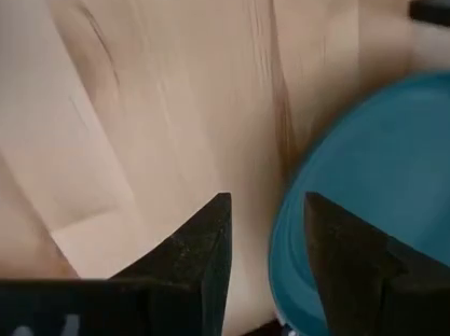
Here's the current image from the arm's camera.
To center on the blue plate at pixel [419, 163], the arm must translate right.
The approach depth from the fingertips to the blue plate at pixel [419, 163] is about 5 in.
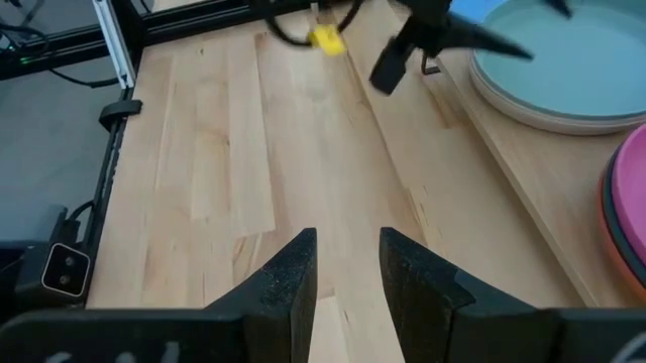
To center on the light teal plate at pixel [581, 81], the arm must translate right.
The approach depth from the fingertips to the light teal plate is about 8 in.
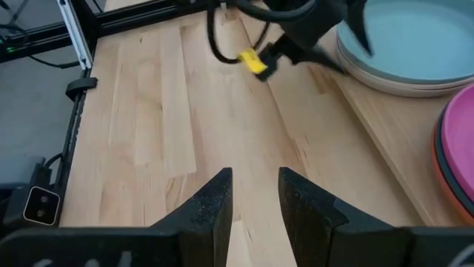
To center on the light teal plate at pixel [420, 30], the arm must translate right.
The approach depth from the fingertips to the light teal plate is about 10 in.
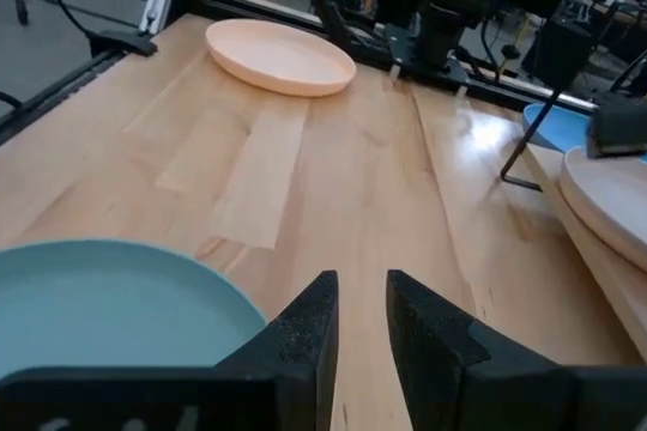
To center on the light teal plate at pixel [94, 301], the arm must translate left.
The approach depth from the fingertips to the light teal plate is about 3 in.
